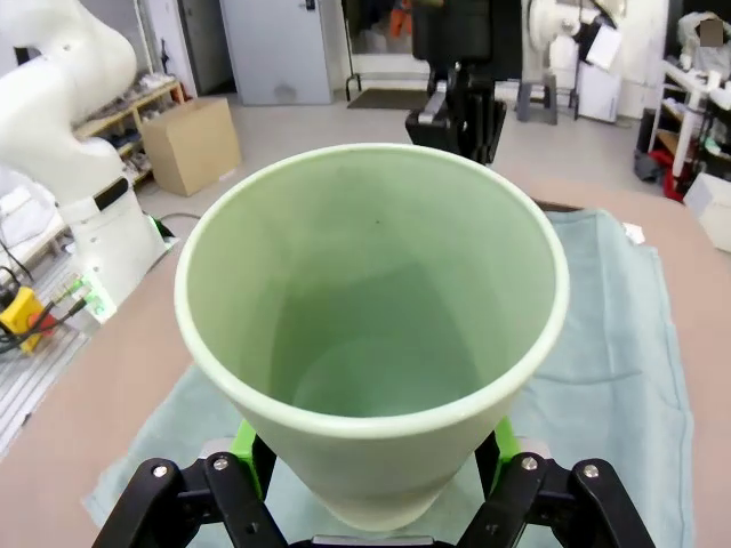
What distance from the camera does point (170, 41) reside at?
3.736m

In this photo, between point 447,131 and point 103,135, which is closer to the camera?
point 447,131

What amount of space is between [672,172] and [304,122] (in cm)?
270.8

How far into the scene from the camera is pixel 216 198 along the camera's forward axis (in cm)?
233.6

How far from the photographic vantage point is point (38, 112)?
33.0cm

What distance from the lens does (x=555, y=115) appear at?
3.011m

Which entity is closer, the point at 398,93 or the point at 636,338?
the point at 636,338

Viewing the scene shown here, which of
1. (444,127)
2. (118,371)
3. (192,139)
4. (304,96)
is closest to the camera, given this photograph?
(444,127)

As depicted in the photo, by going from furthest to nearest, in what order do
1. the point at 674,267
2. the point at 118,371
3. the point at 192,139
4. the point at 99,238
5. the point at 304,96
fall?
the point at 304,96 > the point at 192,139 > the point at 99,238 > the point at 674,267 > the point at 118,371

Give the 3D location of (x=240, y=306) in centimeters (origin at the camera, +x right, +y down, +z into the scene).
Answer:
(-3.4, 0.6, 10.5)

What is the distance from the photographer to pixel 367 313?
0.471ft

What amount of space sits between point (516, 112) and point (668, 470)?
3.431 m

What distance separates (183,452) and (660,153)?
9.744 ft

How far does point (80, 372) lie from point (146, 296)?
0.103 m

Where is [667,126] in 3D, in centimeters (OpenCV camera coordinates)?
(205.7, -109.3, 218.8)

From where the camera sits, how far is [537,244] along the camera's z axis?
0.088m

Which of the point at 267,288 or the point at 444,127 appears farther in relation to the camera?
the point at 444,127

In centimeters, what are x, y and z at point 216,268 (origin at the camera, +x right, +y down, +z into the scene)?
(-3.6, -0.4, 9.3)

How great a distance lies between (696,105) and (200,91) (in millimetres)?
4875

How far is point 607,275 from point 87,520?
43.4cm

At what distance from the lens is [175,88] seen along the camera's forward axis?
267.6cm

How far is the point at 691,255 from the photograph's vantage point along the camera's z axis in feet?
1.128

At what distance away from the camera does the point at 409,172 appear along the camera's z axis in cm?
11.1
